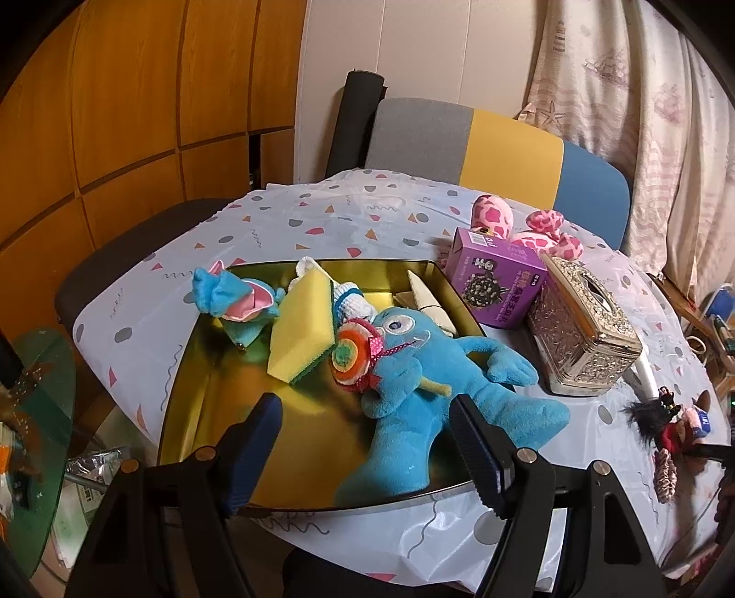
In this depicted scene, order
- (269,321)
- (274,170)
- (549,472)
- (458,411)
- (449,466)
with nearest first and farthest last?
(549,472) < (458,411) < (449,466) < (269,321) < (274,170)

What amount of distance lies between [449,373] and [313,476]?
136mm

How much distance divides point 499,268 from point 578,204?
35.65 inches

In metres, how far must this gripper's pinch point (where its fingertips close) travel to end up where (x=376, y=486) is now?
0.079

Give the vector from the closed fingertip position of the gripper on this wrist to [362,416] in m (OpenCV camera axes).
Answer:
(-0.001, 0.052, 0.116)

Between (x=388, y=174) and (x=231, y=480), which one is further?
(x=388, y=174)

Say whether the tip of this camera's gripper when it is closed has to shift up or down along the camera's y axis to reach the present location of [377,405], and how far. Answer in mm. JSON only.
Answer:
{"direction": "down", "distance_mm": 28}

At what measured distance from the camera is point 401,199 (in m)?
0.666

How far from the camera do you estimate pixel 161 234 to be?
513mm

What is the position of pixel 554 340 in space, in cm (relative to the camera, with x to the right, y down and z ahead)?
(22.3, 2.3, 27.6)

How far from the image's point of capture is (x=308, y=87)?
1.059 metres

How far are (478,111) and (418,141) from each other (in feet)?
0.943

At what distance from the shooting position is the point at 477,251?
0.295 meters

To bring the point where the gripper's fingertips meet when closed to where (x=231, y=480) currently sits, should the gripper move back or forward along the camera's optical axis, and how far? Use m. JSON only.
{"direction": "back", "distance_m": 0.066}

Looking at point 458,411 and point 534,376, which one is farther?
point 534,376

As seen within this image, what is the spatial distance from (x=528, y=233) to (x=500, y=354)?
0.323 m

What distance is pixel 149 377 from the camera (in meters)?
0.244

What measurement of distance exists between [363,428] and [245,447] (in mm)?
173

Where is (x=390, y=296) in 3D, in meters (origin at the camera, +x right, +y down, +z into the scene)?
(0.035, -0.033, 0.382)

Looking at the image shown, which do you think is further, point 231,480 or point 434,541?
point 434,541

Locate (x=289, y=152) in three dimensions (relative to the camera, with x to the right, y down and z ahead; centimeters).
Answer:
(-39.6, -88.3, 125.5)

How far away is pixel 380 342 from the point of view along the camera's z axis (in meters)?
0.222

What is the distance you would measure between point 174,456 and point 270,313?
0.536 feet

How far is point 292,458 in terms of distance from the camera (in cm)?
21.0

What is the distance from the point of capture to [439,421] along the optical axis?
196mm

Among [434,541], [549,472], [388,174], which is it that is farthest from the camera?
[388,174]

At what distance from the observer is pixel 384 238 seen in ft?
1.660
